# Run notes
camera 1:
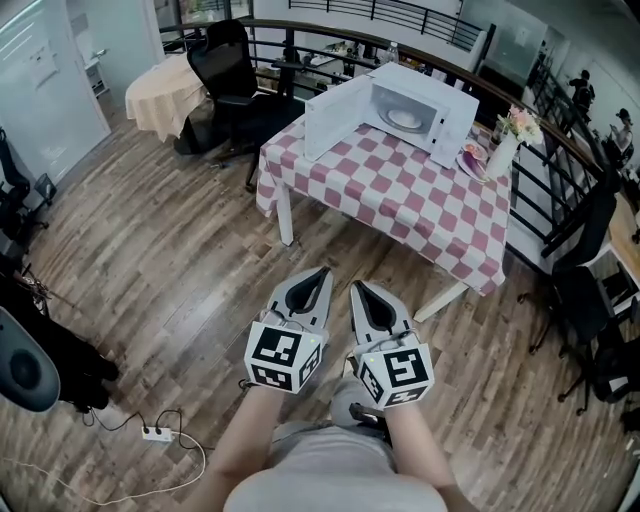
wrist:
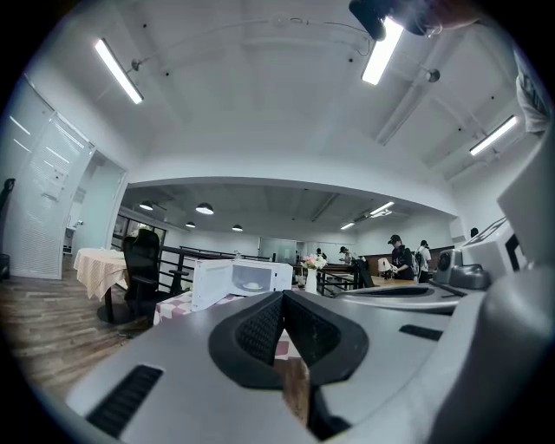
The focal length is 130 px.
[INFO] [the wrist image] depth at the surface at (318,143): 2.0m
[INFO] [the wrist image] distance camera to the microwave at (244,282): 0.9m
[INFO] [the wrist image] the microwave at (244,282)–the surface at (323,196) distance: 3.8m
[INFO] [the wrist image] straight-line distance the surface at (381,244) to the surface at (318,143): 4.5m
